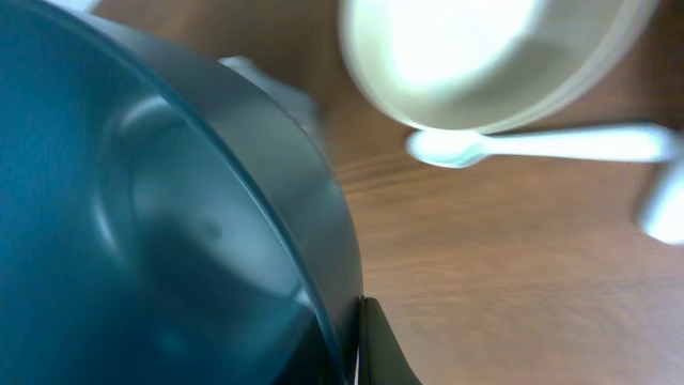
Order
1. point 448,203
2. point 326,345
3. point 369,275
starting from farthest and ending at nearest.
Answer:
point 369,275
point 448,203
point 326,345

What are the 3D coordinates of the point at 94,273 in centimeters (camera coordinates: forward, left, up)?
(14.9, 10.6, -3.5)

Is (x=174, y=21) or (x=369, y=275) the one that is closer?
(x=369, y=275)

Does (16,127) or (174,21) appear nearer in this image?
(16,127)

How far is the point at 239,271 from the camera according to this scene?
14.8cm

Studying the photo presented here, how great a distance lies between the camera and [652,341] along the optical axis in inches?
8.68

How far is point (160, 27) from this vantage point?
0.488m

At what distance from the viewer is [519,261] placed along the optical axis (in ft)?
0.849

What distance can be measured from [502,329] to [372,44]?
9.41 inches

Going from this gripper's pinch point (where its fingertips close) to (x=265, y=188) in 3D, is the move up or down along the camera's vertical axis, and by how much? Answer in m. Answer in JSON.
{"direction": "up", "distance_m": 0.035}

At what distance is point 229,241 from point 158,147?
4.8cm

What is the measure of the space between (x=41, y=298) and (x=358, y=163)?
0.245m

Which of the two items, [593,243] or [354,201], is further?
[354,201]

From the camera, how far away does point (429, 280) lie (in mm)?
296

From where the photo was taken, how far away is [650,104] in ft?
0.709

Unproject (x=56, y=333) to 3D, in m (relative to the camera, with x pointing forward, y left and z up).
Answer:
(0.136, 0.112, -0.056)

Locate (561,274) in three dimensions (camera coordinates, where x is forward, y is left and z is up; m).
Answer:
(0.245, -0.158, -0.059)

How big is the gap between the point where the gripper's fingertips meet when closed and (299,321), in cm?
4.8

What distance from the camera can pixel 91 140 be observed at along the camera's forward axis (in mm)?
138

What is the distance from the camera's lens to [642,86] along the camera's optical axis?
8.57 inches

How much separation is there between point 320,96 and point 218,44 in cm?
17.2

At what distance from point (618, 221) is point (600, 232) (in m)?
0.012

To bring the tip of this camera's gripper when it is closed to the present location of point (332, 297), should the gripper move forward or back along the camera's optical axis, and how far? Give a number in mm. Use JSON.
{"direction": "back", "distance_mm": 22}

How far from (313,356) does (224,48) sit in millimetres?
430

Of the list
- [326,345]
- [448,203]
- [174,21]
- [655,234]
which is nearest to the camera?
[326,345]

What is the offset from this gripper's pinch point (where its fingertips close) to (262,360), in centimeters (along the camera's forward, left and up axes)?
(4.4, 3.1, -3.3)

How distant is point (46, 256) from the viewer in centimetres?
13.9
